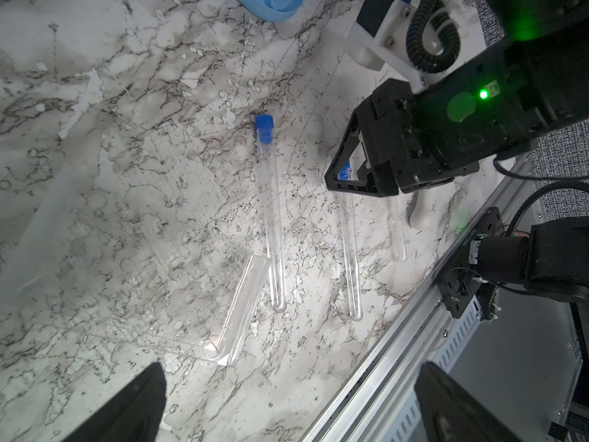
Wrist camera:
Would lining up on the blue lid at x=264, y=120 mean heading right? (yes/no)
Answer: no
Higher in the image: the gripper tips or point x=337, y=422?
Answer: the gripper tips
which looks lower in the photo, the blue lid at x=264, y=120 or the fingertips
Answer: the fingertips
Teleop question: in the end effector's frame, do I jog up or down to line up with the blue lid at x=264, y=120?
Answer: up
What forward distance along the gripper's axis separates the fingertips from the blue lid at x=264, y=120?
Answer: 17.6 cm
